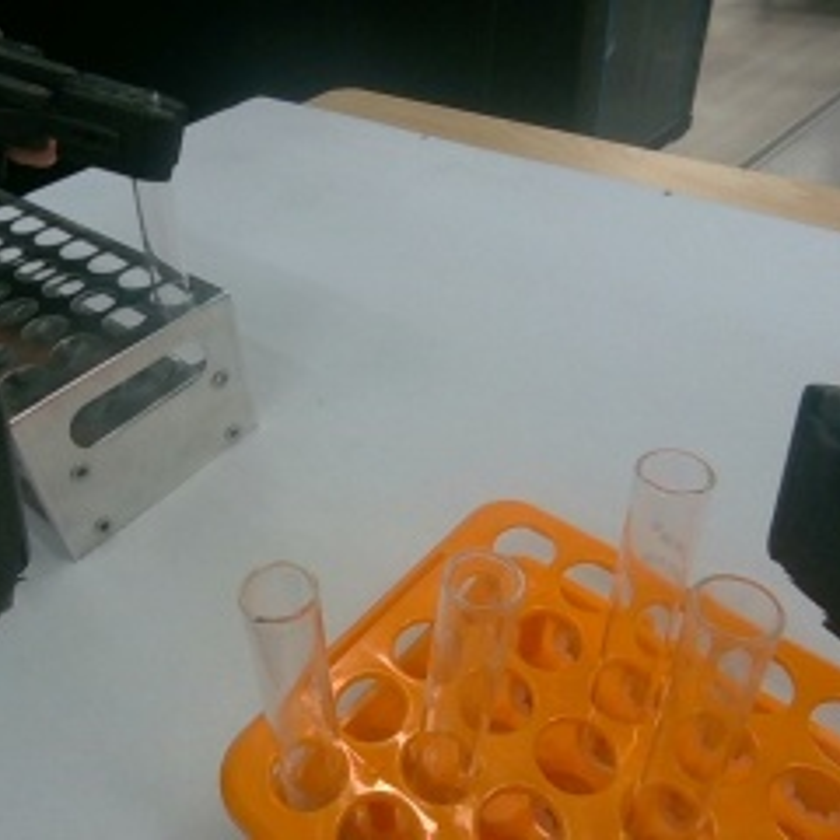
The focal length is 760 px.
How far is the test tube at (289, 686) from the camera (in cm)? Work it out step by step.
Physical span ~ 1.3 cm
Edges: (262, 691), (327, 680)
Span in pixels = sqrt((327 - 262)**2 + (691 - 680)**2) = 66 px
Depth = focal length * physical span / span in pixels = 760 * 1.3 / 66 = 15.0 cm
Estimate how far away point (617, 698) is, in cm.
18.7
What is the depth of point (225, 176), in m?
0.577
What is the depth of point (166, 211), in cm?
28.7
